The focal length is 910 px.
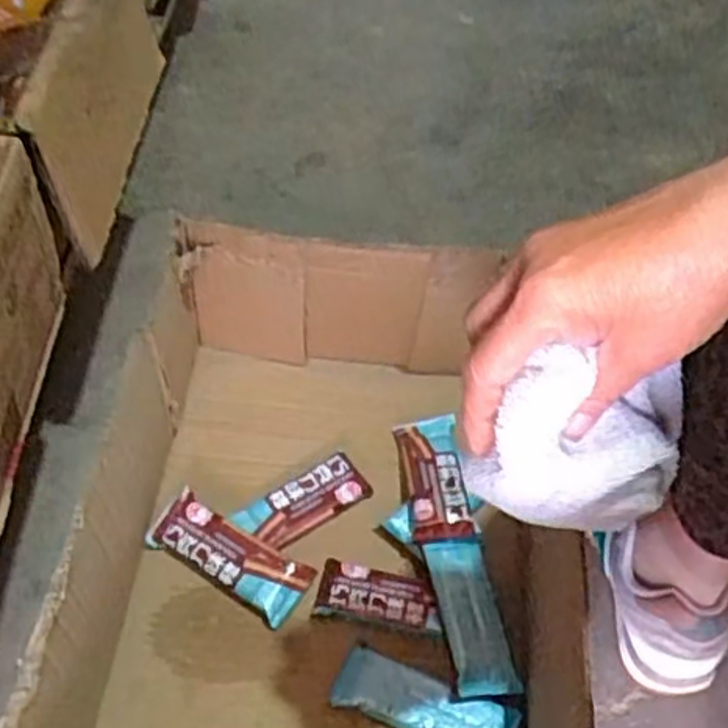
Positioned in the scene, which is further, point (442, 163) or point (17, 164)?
point (442, 163)

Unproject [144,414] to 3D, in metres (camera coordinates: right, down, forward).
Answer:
(-0.166, 0.038, 0.677)

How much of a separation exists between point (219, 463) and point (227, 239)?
18.8cm

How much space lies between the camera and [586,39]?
1.212 meters

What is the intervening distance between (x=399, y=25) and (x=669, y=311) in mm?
960

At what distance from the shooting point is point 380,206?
100.9 cm

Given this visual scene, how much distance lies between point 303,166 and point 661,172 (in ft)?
1.353

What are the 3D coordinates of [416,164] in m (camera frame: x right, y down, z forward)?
(0.057, -0.220, 1.036)

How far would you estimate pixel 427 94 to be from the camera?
111.3cm

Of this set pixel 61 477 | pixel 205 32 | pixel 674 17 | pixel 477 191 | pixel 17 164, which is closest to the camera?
pixel 17 164

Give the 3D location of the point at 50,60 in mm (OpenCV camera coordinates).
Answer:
(-195, -187, 573)

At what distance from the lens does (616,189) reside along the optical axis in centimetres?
106.8

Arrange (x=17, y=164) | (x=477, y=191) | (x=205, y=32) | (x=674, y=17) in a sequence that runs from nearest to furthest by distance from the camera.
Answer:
1. (x=17, y=164)
2. (x=477, y=191)
3. (x=205, y=32)
4. (x=674, y=17)

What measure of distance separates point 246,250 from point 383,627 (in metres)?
0.321

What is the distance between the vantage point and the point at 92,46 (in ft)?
2.024

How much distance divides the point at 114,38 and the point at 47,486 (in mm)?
355

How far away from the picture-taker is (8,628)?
25.74 inches

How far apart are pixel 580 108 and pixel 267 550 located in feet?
2.269

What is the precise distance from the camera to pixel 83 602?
559 millimetres

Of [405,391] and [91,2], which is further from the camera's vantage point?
[405,391]

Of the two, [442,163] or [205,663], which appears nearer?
[205,663]

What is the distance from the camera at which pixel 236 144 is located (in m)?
1.025

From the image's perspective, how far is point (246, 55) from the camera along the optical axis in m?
1.148
